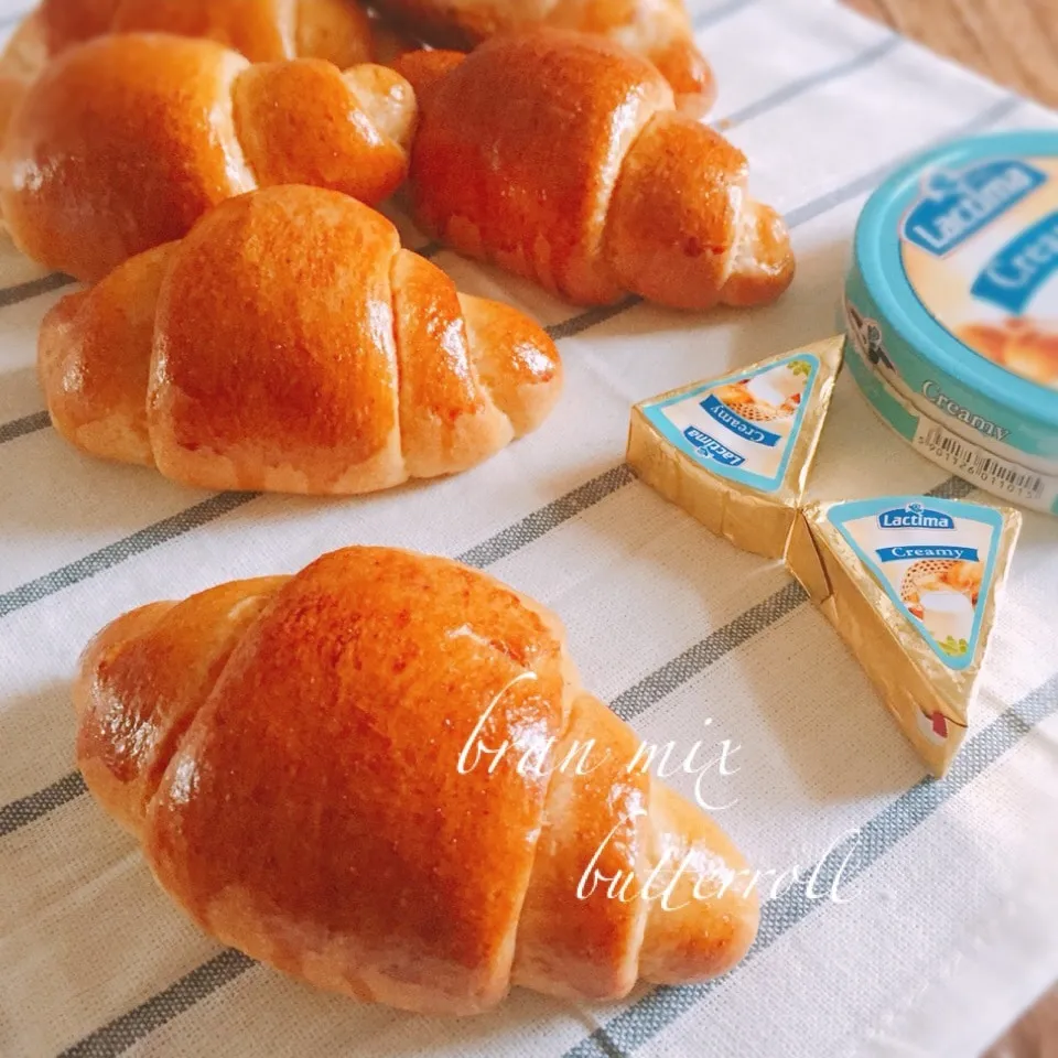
more distant of the gold foil wrapper @ 895,633 / point 522,92 ... Point 522,92.
sensor-to-point 333,709 distance ... 24.2 centimeters.
the cheese wedge @ 910,602 z-depth ... 28.8 centimeters.
more distant of the blue cheese label @ 742,420 / the golden brown bread roll @ 399,790 ... The blue cheese label.
point 857,875 range from camera ... 27.5 centimeters.
estimated depth of point 336,725 ... 24.1 centimeters.
